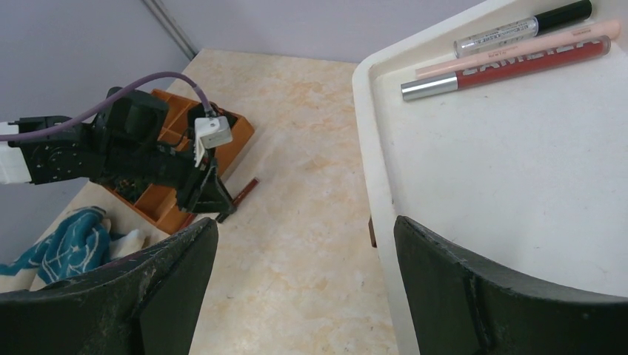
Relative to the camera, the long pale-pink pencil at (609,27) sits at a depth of 21.2 centimetres.
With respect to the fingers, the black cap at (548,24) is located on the right.
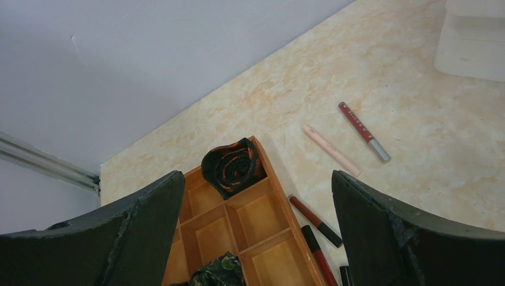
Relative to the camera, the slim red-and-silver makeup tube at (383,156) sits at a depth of 38.8 centimetres.
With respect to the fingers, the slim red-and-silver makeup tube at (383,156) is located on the right.
